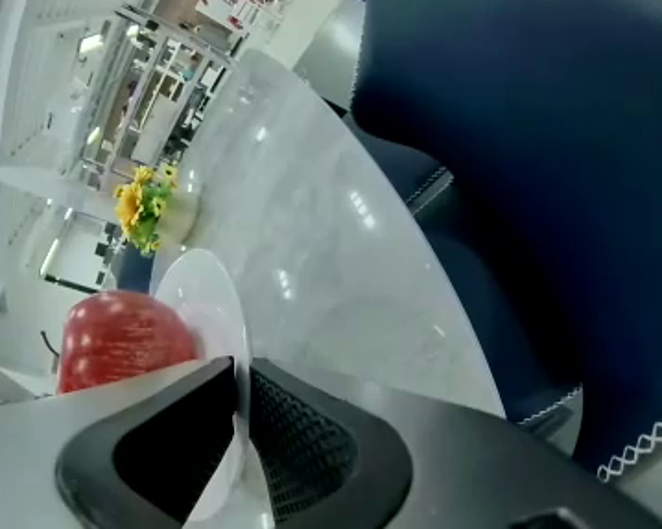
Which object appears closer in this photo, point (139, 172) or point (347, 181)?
point (347, 181)

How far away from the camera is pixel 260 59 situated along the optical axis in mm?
551

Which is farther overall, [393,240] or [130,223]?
[130,223]

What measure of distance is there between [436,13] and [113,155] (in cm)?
302.9

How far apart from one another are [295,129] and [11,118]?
3.60 m

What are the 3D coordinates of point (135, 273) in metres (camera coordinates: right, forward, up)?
(-0.648, 0.787, -0.049)

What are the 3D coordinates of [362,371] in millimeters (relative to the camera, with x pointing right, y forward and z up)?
(22, 189, -71)

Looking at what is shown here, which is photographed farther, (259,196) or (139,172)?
(139,172)

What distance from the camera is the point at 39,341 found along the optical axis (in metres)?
3.36

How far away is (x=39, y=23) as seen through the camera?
3.606 ft

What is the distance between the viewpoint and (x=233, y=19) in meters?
3.32

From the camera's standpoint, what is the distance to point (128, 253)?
2.699ft

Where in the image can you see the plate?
[205, 297]

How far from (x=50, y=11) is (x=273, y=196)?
3.83 meters

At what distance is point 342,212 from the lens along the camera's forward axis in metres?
0.24

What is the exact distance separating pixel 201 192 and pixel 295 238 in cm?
40.7

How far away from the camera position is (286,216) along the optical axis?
29.8 cm

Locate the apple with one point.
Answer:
(124,338)

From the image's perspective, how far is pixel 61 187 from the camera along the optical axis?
1957 mm
